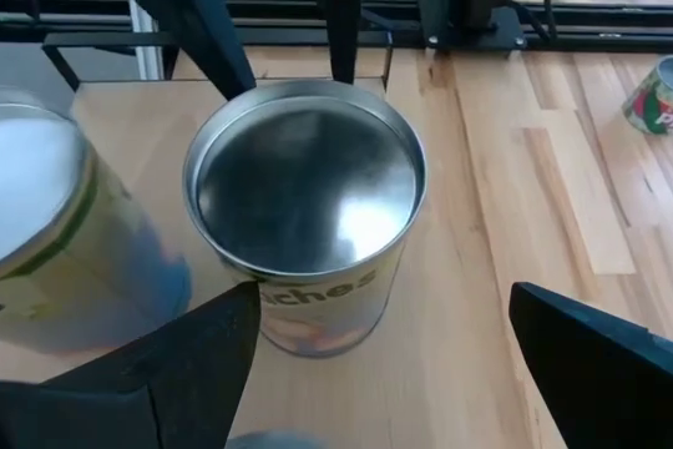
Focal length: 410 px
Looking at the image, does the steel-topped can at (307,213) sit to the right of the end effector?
No

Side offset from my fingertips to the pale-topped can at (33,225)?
92 mm to the left

